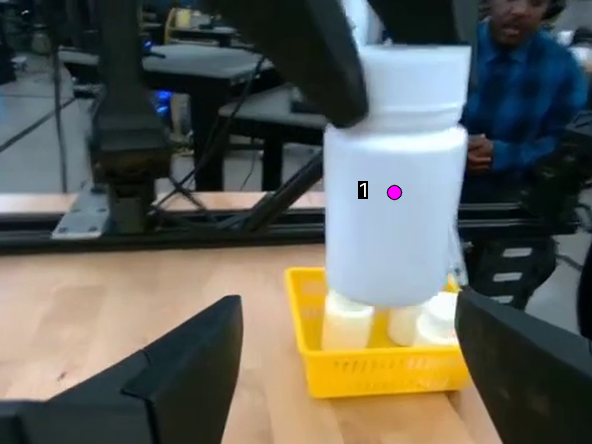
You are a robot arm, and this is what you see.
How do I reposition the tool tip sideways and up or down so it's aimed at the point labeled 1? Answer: Aligning the claw with the point labeled 1 in the gripper frame takes 0.012 m to the right and 0.030 m up.
